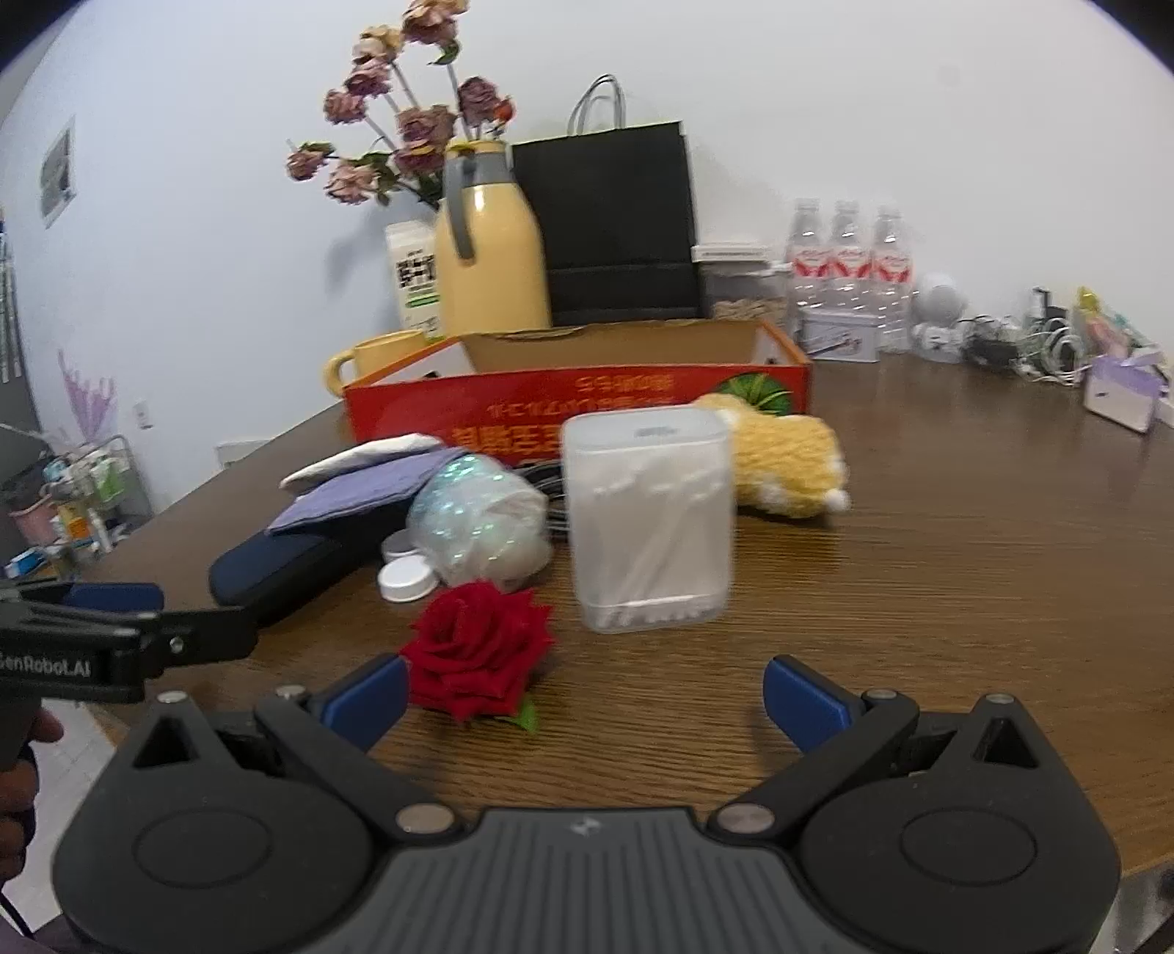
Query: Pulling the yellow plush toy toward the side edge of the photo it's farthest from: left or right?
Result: Left.
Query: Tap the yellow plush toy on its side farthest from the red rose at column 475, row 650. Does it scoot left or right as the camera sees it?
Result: Left.
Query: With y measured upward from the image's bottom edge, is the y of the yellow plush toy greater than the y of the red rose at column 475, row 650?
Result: Yes.
